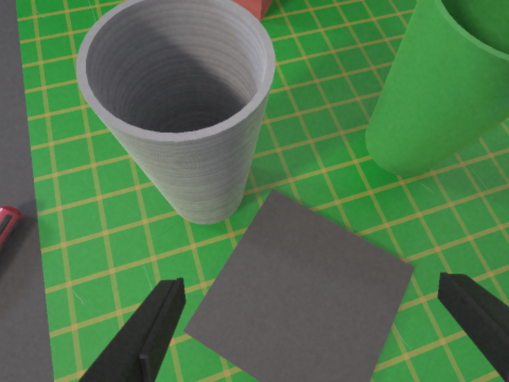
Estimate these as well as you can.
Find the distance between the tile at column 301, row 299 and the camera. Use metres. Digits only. 0.20
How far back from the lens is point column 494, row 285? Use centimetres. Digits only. 21
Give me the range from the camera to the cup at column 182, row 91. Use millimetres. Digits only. 175
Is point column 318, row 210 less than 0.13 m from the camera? No.
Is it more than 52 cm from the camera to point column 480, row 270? No.
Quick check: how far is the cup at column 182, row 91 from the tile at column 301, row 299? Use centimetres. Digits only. 13
